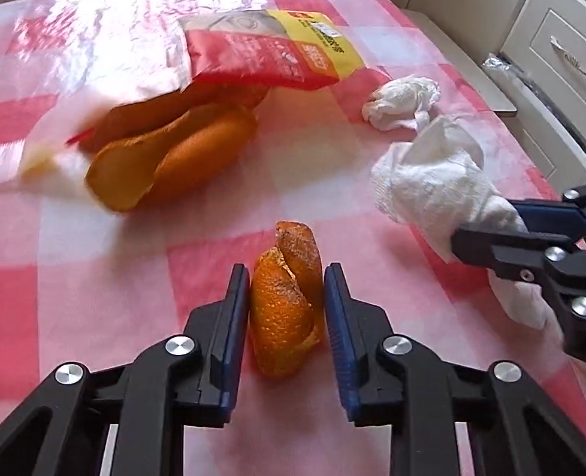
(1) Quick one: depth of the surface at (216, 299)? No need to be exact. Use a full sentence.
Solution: In this image, the depth of the surface at (216, 299) is roughly 13 centimeters.
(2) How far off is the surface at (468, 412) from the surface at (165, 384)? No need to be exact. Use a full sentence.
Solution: Going straight from the surface at (165, 384) to the surface at (468, 412) covers 7 centimeters.
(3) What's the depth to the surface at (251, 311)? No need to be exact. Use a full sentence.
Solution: The distance between the lens and the surface at (251, 311) is 11 centimeters.
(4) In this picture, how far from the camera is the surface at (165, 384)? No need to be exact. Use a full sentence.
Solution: The camera is separated from the surface at (165, 384) by 7 centimeters.
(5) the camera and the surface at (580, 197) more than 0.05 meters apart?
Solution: yes
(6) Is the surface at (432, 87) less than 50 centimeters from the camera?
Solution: yes
